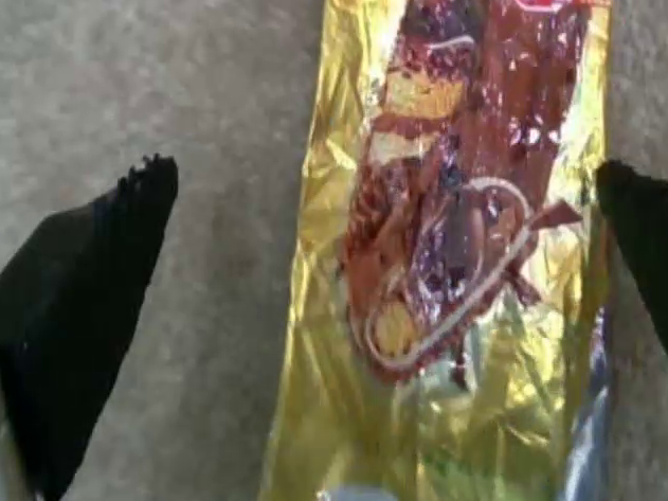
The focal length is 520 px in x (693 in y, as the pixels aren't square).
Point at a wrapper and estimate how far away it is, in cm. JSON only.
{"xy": [443, 387], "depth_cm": 11.5}
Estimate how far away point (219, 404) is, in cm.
13.3
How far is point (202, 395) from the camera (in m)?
0.134
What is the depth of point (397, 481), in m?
0.113
